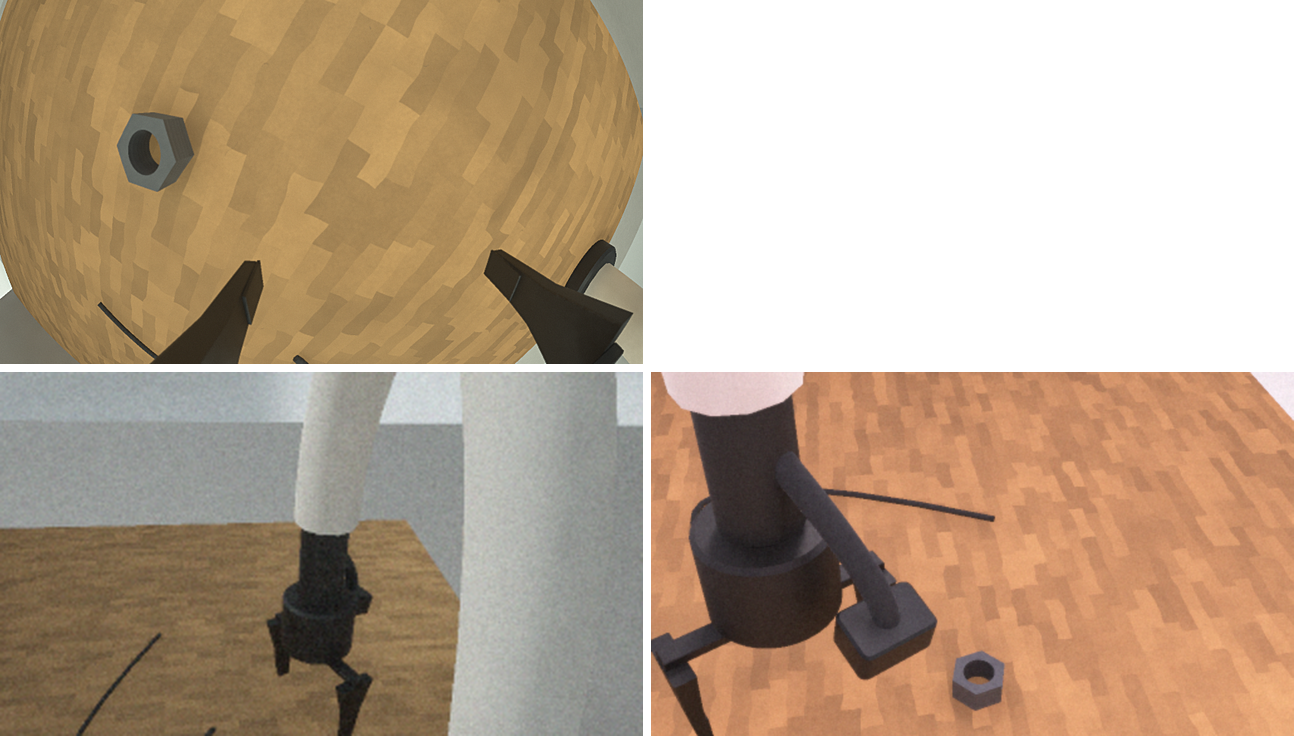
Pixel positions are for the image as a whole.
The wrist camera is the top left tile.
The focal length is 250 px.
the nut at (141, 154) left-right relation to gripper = left
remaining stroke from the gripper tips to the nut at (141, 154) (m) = 0.014
